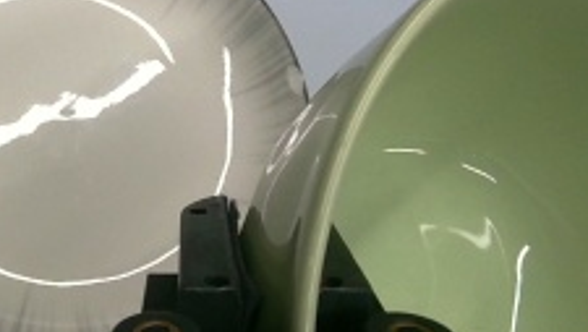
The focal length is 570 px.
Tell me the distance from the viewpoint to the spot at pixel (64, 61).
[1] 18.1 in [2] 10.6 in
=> 2
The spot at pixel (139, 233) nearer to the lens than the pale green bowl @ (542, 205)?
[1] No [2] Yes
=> 1
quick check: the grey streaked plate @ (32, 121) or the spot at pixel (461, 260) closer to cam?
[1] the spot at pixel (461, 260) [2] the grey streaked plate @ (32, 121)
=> 1
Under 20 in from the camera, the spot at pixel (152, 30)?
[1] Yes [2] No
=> 1
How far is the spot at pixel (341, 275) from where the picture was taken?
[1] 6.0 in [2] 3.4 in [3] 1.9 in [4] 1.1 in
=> 2
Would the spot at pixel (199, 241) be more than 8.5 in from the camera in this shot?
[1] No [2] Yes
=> 1
